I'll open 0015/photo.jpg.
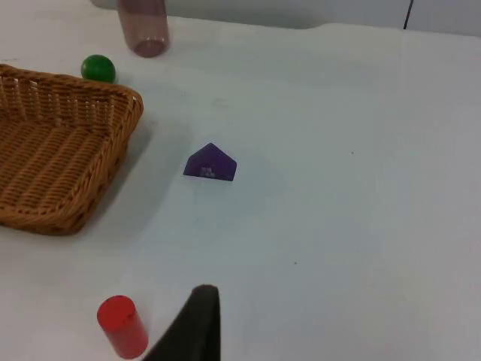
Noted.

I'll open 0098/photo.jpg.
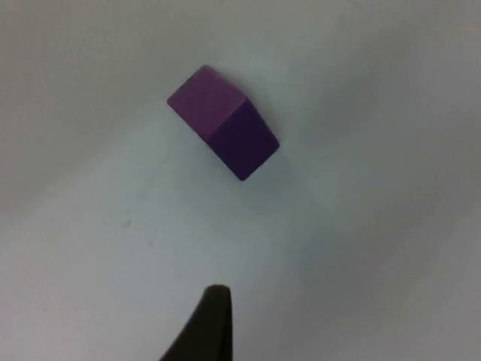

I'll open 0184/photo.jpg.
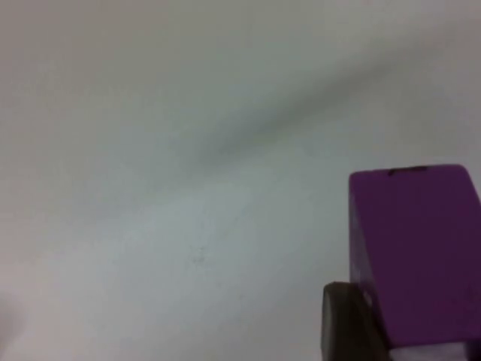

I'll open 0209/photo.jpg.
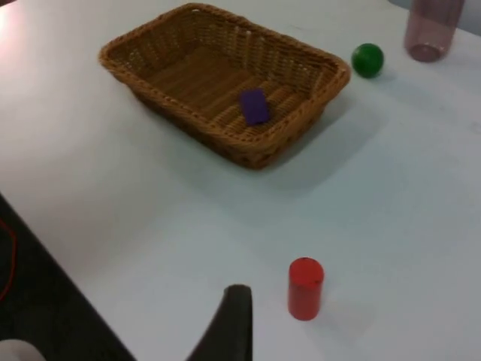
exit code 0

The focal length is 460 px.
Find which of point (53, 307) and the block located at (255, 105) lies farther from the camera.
It would be point (53, 307).
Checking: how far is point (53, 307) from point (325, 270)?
About 108.3 centimeters, straight-line.
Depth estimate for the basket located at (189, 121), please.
Roughly 51.3 centimeters from the viewpoint.
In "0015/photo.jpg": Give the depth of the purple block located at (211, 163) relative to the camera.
Depth: 50.0 centimeters.
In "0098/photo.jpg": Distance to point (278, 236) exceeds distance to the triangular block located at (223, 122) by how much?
Looks like 3.9 centimeters.
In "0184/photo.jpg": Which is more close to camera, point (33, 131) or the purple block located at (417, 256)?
The purple block located at (417, 256), by the look of it.
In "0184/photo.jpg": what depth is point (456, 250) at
It's 9.5 centimeters away.
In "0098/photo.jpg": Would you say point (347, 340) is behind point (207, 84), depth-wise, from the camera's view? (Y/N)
Y
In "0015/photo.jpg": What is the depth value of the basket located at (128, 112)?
About 49.5 centimeters from the camera.
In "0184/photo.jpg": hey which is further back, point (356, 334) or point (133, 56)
It's point (133, 56).
